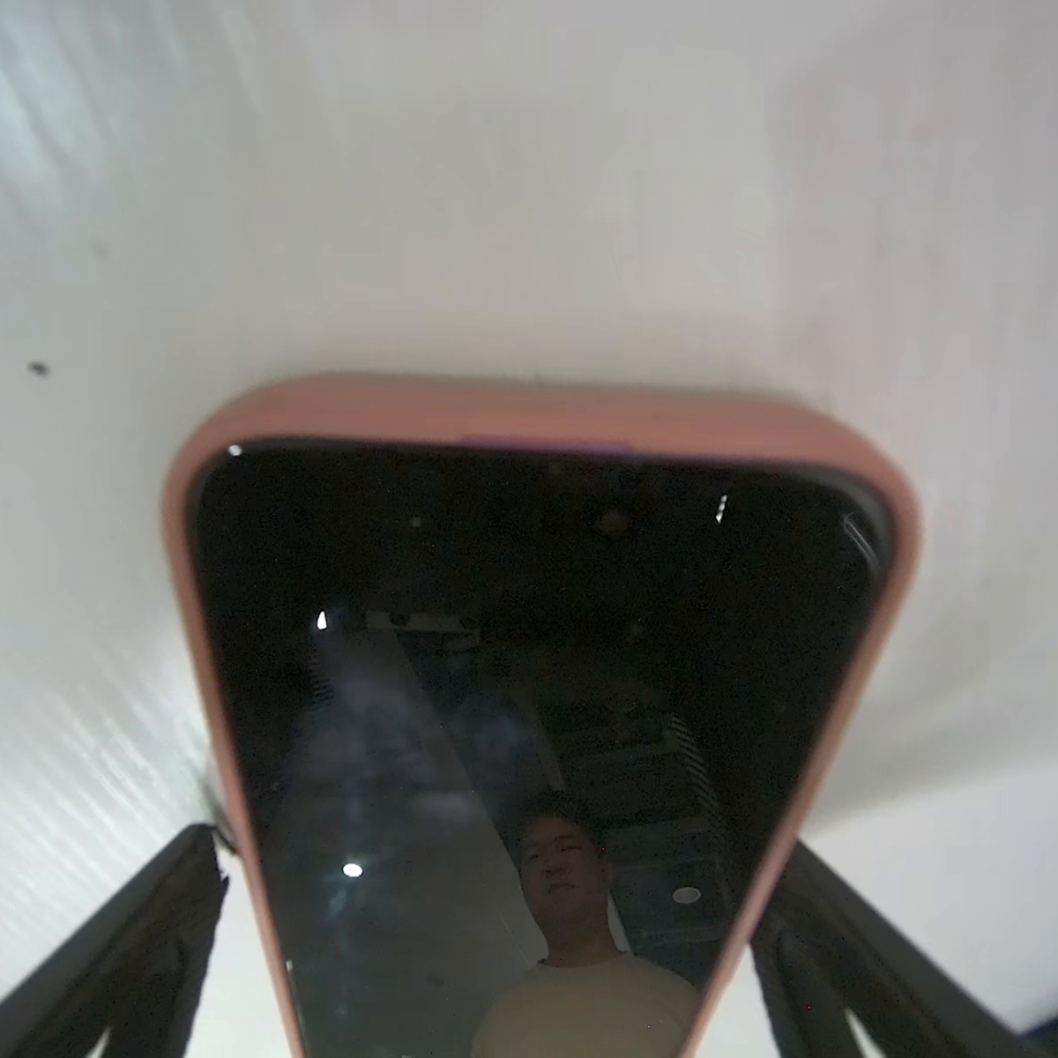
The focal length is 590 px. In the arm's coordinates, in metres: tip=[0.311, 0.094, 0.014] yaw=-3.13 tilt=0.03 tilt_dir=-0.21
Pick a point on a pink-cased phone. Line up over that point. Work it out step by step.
Pink-cased phone: at (532, 660)
Going straight down, the gripper lands at: (478, 840)
Offset right in the picture ~ 0.007 m
Offset up in the picture ~ 0.044 m
Picture right, in the arm's axes = (cos(yaw), sin(yaw)) = (cos(-3.13), sin(-3.13)) = (-1.000, -0.012)
Picture up, in the arm's axes = (-sin(yaw), cos(yaw)) = (0.012, -1.000)
Move = offset right * picture right + offset up * picture up = 0.007 * (-1.000, -0.012) + 0.044 * (0.012, -1.000) = (-0.006, -0.044) m
New position = tip + move = (0.311, 0.094) + (-0.006, -0.044) = (0.305, 0.050) m
Length of the move = sqrt((-0.006)**2 + (-0.044)**2) = 0.044 m
Lined up before the move (within 0.02 m)? 0.044 >= 0.02, so no
